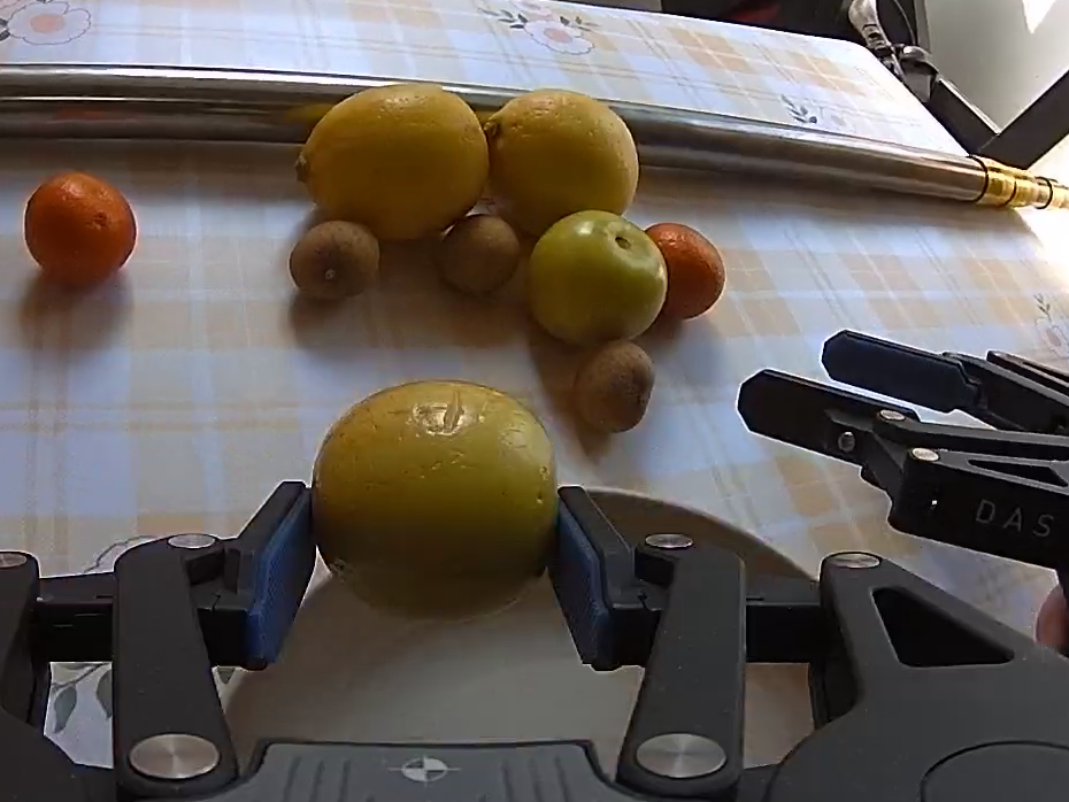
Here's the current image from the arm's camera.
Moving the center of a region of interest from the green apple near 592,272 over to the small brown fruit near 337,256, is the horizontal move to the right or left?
Left
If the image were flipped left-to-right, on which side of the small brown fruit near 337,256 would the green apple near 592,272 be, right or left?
Left
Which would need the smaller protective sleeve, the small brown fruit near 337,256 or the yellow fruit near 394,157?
The small brown fruit
